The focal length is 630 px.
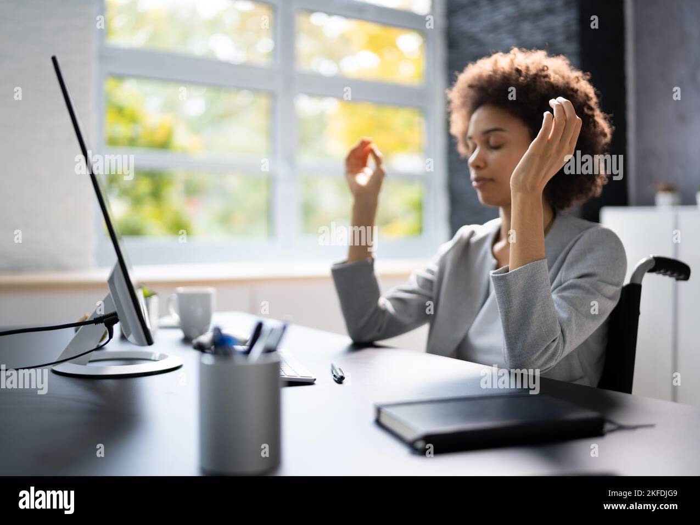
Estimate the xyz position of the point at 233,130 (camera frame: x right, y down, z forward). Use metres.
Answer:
(-0.67, -0.75, 3.62)

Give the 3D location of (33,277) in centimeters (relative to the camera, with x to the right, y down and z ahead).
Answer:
(-132, 6, 264)

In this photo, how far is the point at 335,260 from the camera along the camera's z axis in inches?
155

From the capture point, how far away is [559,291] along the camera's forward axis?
1272 mm

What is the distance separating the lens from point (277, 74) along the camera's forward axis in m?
3.71

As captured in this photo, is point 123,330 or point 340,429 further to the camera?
point 123,330

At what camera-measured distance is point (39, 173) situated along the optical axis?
9.68ft

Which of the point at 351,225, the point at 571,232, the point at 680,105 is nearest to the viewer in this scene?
the point at 571,232

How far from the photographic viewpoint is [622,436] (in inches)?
29.3

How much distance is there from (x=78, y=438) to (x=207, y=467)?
0.71 ft

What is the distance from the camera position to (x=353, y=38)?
3.96 metres

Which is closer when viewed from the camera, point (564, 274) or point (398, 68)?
point (564, 274)

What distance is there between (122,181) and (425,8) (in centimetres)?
230

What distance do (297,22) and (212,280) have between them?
183 centimetres

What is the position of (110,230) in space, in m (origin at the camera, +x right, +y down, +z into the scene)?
(-0.36, -0.05, 0.96)

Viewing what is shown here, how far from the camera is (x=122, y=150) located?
10.8 ft

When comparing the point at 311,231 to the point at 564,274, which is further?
the point at 311,231

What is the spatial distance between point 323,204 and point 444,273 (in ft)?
7.66

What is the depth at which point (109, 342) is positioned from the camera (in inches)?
57.3

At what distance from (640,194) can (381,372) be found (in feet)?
10.5

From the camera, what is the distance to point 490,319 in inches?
57.2

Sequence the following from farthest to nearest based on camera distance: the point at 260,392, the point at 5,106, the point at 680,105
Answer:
the point at 680,105
the point at 5,106
the point at 260,392

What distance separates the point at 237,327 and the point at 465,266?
630 millimetres
